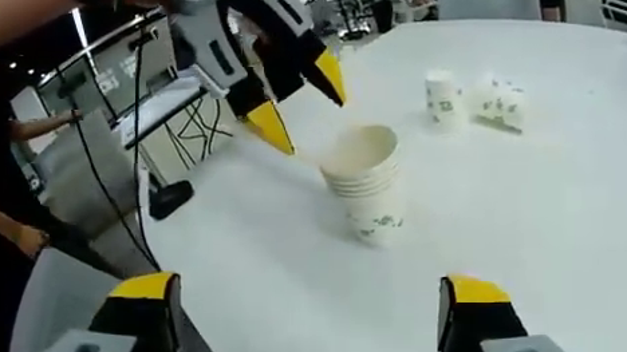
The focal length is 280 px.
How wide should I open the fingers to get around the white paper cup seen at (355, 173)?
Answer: ~57 mm
